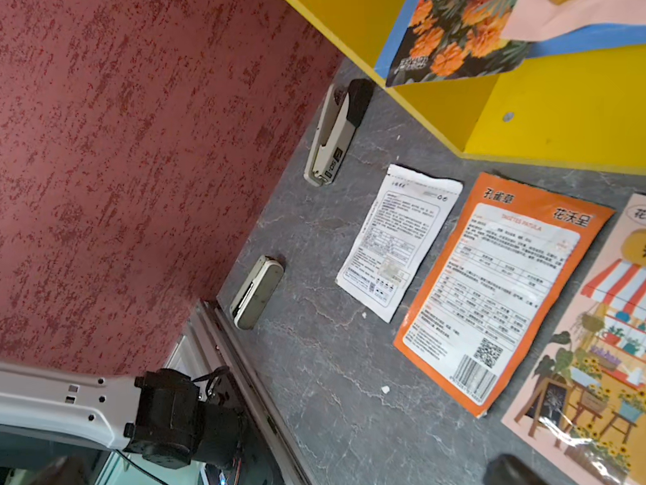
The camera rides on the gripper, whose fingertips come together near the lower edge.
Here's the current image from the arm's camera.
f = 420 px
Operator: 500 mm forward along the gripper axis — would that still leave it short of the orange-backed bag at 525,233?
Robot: No
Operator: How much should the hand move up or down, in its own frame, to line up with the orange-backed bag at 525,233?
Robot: 57 mm down
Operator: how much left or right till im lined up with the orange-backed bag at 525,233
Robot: 196 mm to the right
